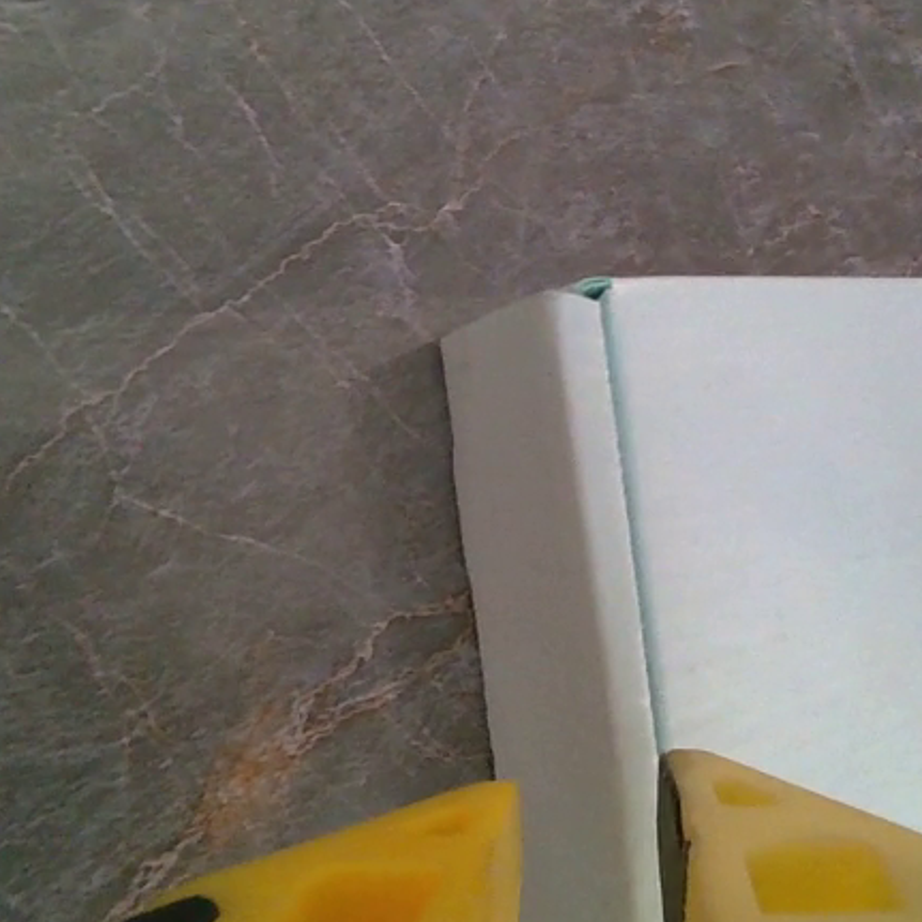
How far above or below the gripper's pointing line does the paper box at pixel [837, 535] sit in the in-hand camera?
To line the gripper up with the paper box at pixel [837, 535] in its own frame, it must move 1.0 cm up.
What direction, left or right, puts the gripper in line with the paper box at pixel [837, 535]?
With the gripper as reference, the paper box at pixel [837, 535] sits to the right.
